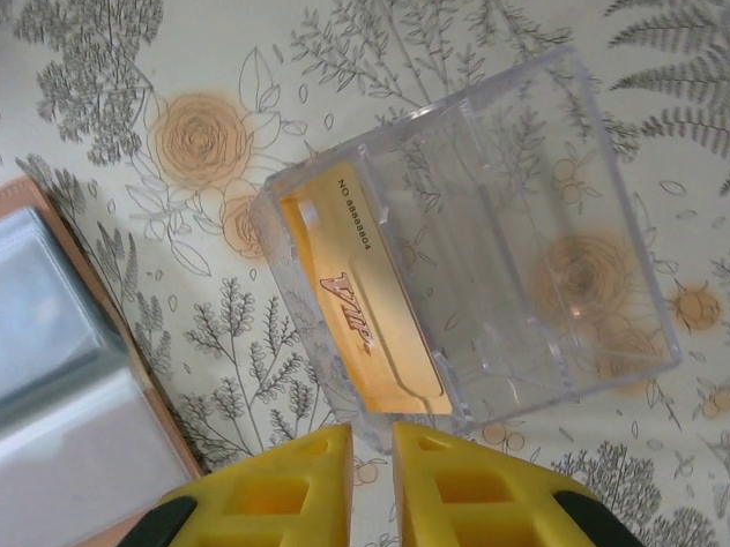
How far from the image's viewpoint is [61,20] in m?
0.183

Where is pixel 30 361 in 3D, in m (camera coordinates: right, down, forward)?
(-0.134, 0.036, 0.180)

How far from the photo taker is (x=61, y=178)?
0.188 meters

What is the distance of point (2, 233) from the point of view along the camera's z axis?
17.8 cm

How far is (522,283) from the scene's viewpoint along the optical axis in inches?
7.74

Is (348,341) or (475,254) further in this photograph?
(475,254)

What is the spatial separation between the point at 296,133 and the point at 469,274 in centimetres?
9.5

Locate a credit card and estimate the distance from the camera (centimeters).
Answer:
[365, 320], 16.1 centimeters

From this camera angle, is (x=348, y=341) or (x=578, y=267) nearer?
(x=348, y=341)

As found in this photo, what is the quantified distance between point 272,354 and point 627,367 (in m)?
0.159

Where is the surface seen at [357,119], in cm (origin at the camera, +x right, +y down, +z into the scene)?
(-0.3, -6.5, 18.9)

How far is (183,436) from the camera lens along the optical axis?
0.200 m

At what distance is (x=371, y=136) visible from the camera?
0.189m

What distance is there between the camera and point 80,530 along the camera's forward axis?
193 mm

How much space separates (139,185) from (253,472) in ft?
0.517

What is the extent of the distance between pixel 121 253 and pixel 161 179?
0.036 m

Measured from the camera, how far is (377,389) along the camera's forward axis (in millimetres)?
172
